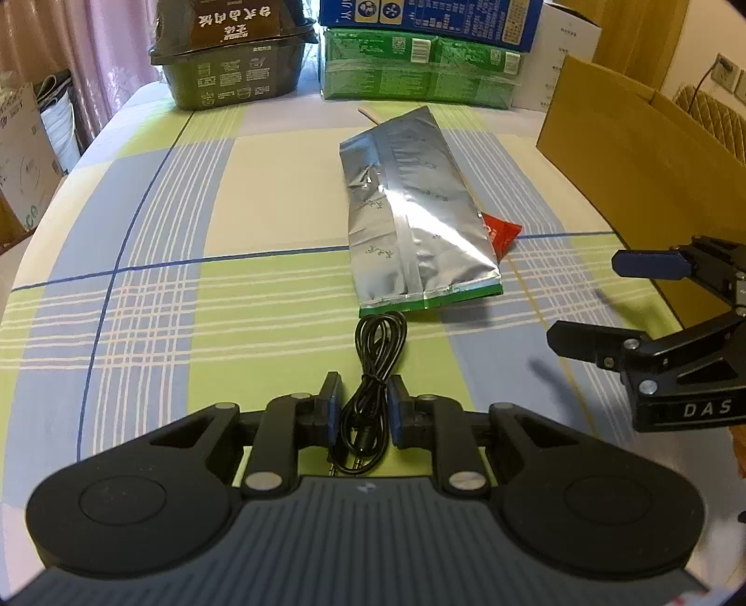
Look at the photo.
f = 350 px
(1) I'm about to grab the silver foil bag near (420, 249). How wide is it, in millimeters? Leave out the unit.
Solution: 77
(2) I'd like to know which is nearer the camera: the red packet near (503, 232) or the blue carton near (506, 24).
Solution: red packet
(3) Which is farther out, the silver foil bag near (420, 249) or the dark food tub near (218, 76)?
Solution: dark food tub
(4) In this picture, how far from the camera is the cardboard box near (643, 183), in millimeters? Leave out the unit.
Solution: 226
